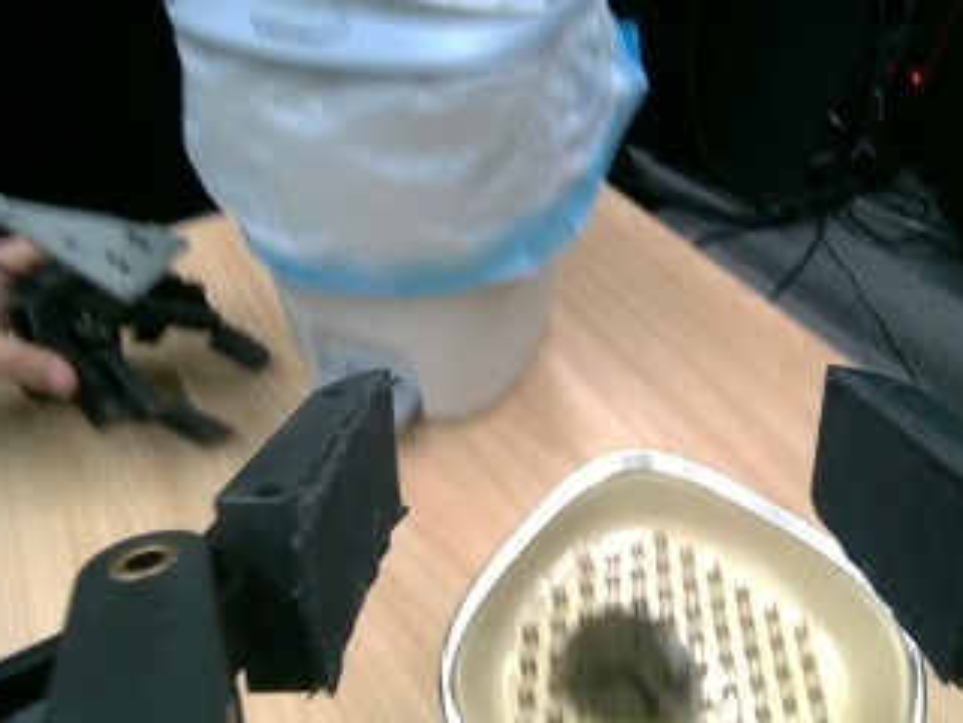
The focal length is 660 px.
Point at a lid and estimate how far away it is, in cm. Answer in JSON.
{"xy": [332, 37], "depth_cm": 26.6}
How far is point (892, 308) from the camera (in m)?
1.63
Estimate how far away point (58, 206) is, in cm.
133.5
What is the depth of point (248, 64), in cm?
27.4
